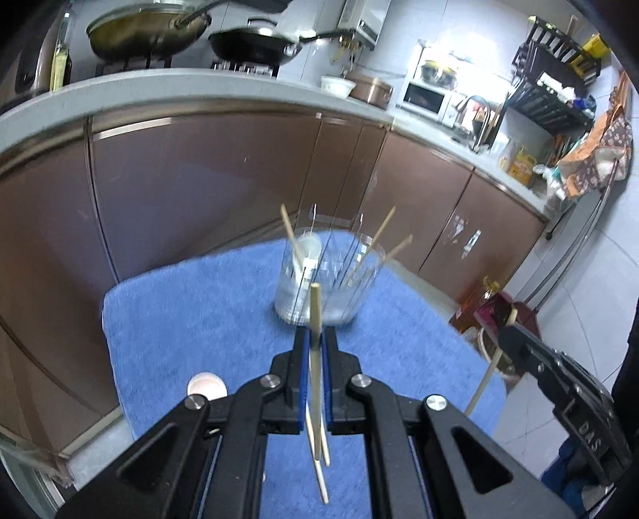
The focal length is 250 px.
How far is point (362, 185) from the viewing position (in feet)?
3.657

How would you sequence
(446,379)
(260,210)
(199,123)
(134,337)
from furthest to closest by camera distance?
1. (260,210)
2. (446,379)
3. (199,123)
4. (134,337)

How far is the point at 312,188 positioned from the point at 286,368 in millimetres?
727

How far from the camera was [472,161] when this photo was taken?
83.6cm

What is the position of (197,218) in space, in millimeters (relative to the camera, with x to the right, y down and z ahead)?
(-233, -97, 433)

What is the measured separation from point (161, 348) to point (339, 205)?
885mm

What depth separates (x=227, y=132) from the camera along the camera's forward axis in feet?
1.219

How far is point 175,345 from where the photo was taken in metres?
0.296

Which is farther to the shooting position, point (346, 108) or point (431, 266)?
point (431, 266)

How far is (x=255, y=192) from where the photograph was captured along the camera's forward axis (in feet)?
1.770

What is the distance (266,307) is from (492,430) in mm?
475

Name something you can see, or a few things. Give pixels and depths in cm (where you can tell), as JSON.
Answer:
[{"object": "clear utensil holder", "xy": [331, 288]}, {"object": "blue towel", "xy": [179, 311], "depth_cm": 33.9}, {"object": "wooden chopstick", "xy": [315, 305], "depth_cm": 11.5}, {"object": "pink spoon", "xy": [205, 385], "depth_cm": 25.2}, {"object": "grey counter", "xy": [199, 86], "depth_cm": 25.9}]

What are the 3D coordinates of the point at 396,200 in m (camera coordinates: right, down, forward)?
(0.398, -0.338, 1.140)

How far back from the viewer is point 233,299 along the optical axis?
1.277ft

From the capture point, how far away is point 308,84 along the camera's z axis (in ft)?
3.619

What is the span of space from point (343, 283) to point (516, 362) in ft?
0.868

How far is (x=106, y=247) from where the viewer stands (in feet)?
0.922
